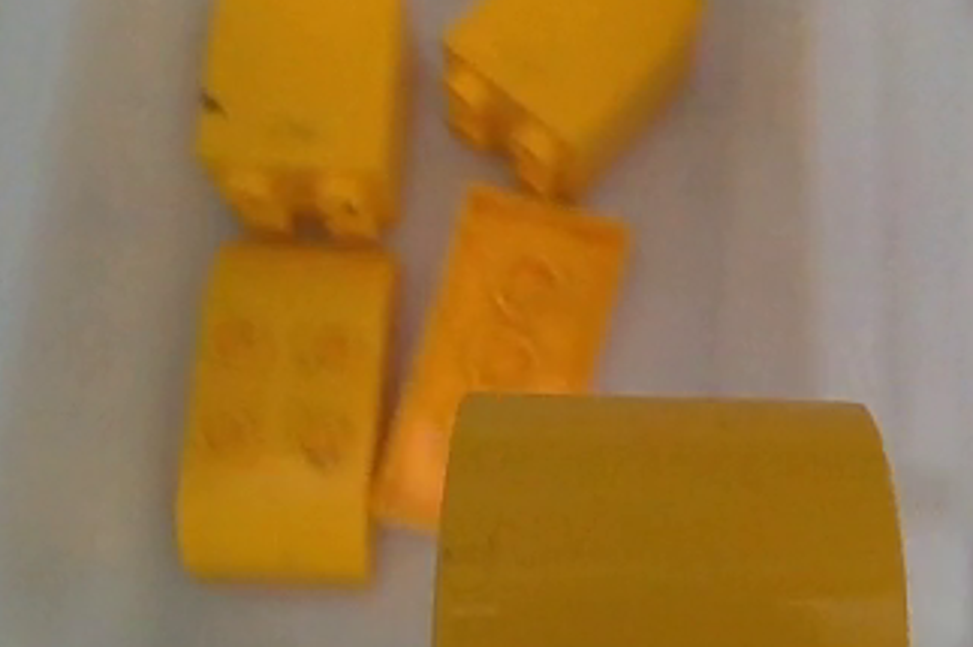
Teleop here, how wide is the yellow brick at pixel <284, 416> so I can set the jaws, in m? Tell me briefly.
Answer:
About 0.031 meters.
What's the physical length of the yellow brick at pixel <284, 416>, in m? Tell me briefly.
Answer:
About 0.057 meters, I think.
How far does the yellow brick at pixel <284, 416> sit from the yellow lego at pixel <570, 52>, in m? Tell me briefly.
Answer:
It's about 0.079 meters.
